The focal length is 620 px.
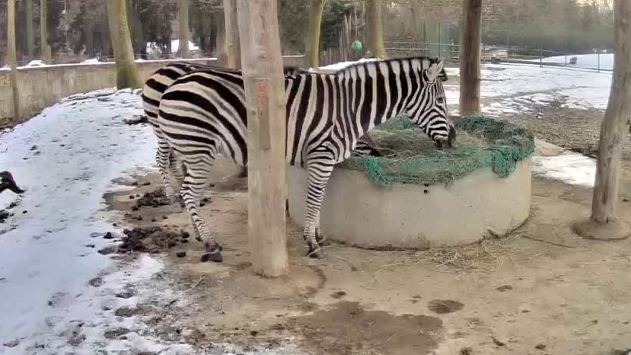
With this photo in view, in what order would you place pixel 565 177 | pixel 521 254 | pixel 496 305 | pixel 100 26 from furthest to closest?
pixel 100 26
pixel 565 177
pixel 521 254
pixel 496 305

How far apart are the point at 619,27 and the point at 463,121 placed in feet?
7.58

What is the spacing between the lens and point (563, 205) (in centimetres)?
711

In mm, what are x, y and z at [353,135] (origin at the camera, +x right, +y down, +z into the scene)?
(359, -390, 5785)

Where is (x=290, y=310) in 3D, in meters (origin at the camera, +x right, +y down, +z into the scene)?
(-0.18, 0.98, 4.68)

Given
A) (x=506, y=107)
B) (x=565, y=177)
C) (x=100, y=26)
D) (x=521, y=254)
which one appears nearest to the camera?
(x=521, y=254)

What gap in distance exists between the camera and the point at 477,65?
360 inches

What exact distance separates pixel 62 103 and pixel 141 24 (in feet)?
46.9

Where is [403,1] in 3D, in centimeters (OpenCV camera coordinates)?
(260, -522, 1804)

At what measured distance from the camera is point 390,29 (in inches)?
956

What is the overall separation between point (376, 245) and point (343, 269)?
0.57m

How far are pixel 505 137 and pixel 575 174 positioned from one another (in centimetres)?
241

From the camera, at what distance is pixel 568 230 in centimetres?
629

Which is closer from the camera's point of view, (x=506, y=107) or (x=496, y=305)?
(x=496, y=305)

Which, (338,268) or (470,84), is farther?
(470,84)

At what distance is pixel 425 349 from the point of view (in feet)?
13.3

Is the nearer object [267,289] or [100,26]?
[267,289]

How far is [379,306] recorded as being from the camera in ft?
15.5

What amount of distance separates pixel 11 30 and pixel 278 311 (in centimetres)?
1417

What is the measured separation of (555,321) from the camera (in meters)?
4.38

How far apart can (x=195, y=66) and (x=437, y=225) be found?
283cm

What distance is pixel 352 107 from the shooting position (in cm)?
583

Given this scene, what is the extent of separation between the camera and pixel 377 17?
18.8 metres
